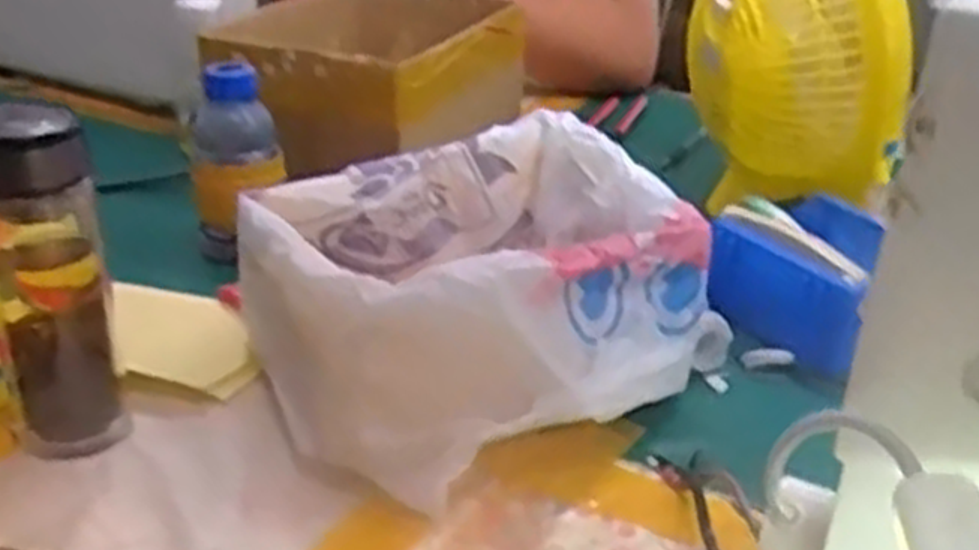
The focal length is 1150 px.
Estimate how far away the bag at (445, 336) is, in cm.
73.5
